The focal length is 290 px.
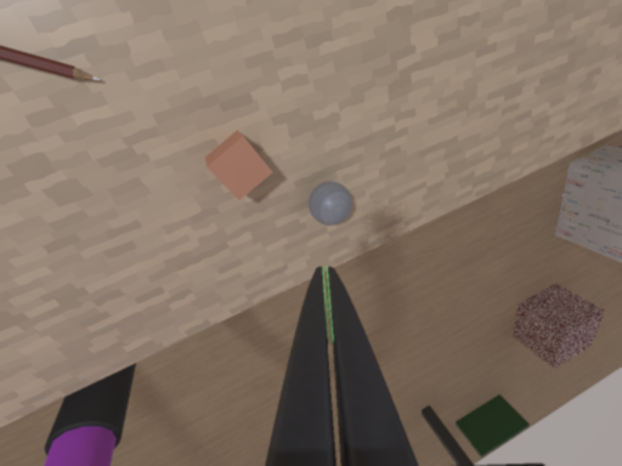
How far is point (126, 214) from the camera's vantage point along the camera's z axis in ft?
1.062

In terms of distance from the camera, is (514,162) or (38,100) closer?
(38,100)

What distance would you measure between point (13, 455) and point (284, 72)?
6.317ft

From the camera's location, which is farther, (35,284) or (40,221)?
(35,284)

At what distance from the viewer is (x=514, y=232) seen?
1796 millimetres

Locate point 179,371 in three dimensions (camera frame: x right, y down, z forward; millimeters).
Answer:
(-617, 652, 1364)

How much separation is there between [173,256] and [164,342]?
0.140 metres

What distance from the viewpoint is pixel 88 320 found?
0.360 m

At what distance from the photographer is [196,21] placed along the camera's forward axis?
0.273 meters

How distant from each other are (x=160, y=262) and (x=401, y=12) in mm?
410

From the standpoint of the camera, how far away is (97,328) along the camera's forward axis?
1.210ft

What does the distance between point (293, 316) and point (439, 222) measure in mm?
901

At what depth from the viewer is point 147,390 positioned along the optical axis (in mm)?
1346

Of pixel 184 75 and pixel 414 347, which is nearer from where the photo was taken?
pixel 184 75

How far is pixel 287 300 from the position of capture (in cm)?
140.4

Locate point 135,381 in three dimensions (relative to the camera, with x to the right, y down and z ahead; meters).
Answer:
(-0.785, 0.666, 1.303)

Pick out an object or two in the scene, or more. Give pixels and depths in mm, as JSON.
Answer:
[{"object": "block", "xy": [237, 165], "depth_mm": 296}, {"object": "ball", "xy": [331, 203], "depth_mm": 347}, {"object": "pencil", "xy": [43, 63], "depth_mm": 243}]

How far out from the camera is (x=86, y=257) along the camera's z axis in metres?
0.329
